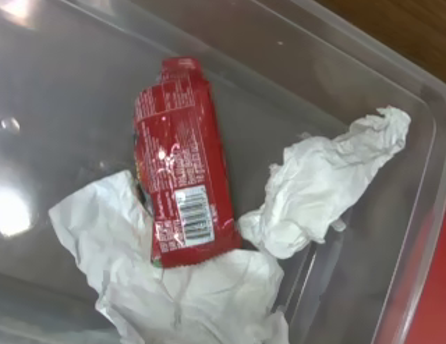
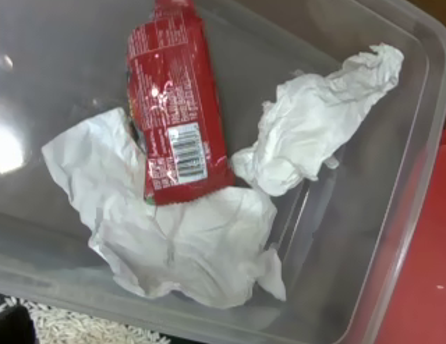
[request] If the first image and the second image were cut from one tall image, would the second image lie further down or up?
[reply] down
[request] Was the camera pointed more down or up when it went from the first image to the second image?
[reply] down
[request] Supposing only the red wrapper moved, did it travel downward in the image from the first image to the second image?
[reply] no
